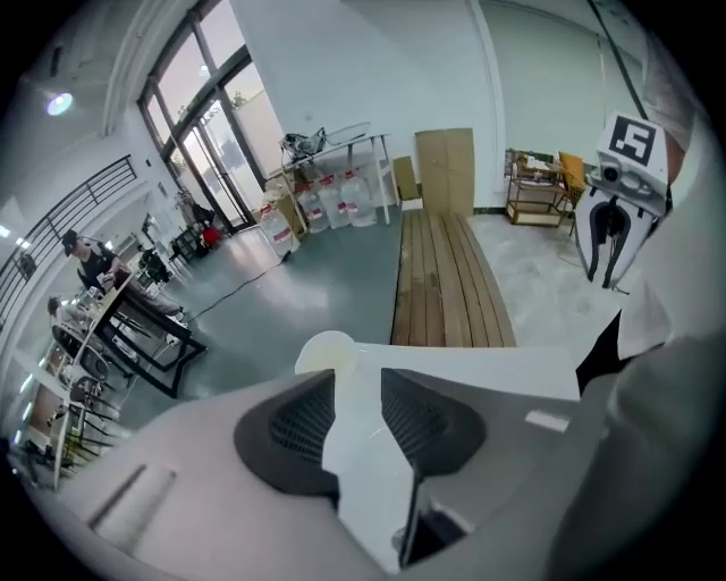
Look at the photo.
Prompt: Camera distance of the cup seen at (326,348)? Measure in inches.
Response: 10.4 inches

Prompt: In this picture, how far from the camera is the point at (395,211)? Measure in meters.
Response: 1.771 meters

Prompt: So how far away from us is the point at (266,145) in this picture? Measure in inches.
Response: 77.0 inches

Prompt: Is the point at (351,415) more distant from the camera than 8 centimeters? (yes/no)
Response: yes

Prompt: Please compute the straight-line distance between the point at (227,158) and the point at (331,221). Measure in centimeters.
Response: 267.3 centimeters

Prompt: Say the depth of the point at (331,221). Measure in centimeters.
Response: 178.8 centimeters

